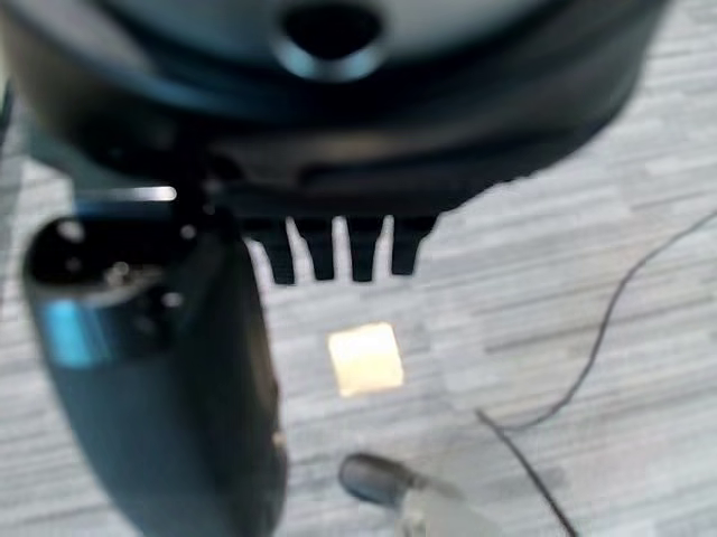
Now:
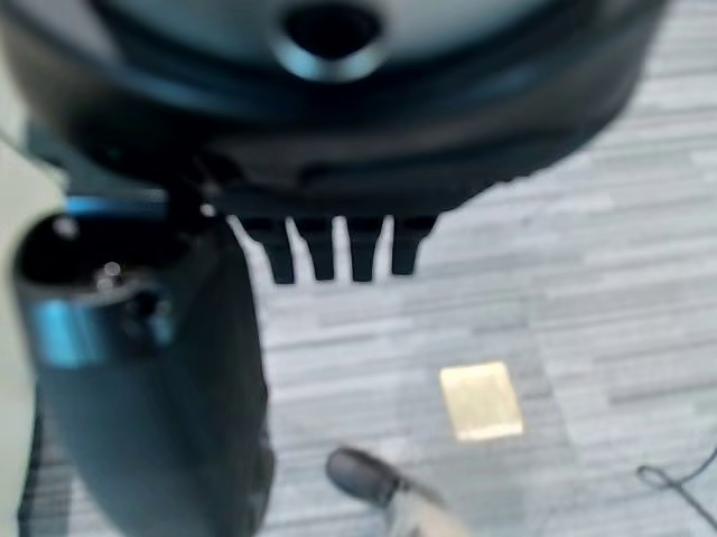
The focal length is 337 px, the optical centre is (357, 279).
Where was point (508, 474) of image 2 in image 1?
[388, 425]
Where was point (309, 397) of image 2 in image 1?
hidden
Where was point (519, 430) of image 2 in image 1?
[398, 383]
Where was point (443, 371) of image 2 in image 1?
[332, 336]
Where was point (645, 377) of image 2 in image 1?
[520, 326]
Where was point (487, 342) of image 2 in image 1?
[374, 306]
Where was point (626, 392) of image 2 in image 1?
[501, 341]
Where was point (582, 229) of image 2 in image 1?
hidden
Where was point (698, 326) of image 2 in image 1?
[573, 275]
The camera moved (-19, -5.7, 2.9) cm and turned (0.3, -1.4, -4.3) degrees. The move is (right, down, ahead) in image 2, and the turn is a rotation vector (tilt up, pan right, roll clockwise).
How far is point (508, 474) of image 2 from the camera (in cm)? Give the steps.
Match in image 1: (388, 425)
Lens distortion: small
With the camera's turn undone = (388, 425) rotated by (-0.3, 1.4, 4.3) degrees = (385, 430)
Shift in x = 385 − 508 = -123 px
Pixels from centre = 385 − 357 = 28 px
Depth = (focal length × move right − pixels from centre × move ahead) / shift = (337 × (-19) − 28 × 2.9) / (-123) = (-6403 − 81.2) / (-123) = -6484.2 / (-123) = 52.7 cm
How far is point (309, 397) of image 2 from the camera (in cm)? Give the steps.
Match in image 1: hidden, so can't triangulate
Depth by eye ≈ 58.5 cm
